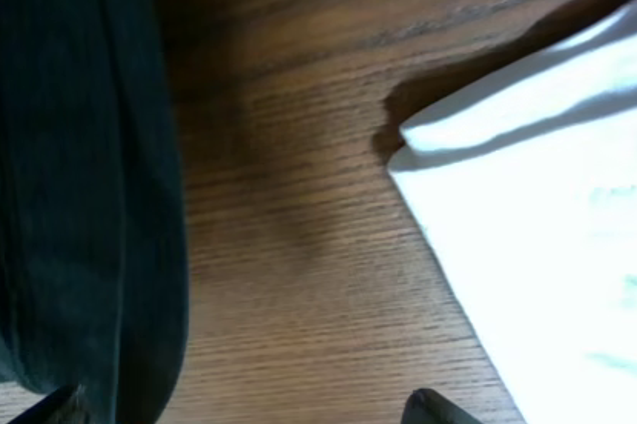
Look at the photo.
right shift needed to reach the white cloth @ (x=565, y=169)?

yes

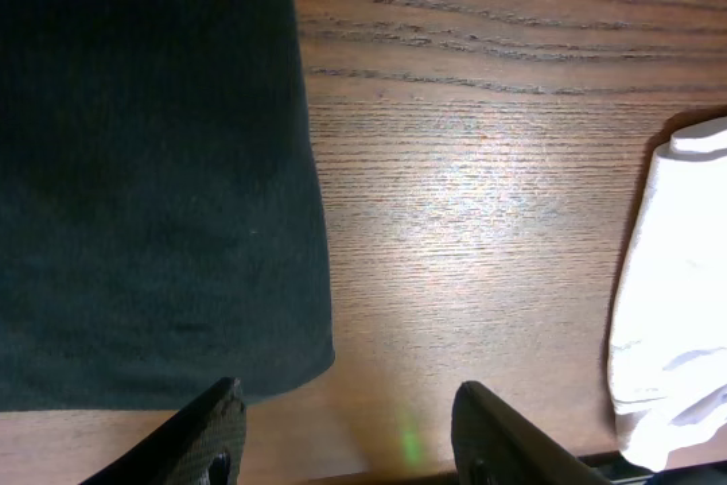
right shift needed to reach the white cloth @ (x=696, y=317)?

yes

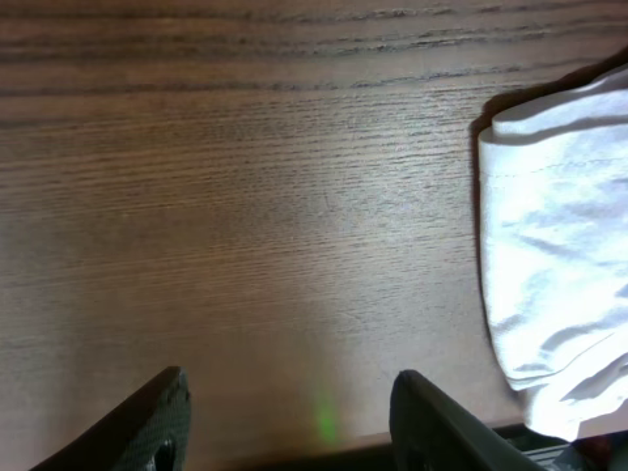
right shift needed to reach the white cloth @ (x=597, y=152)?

yes

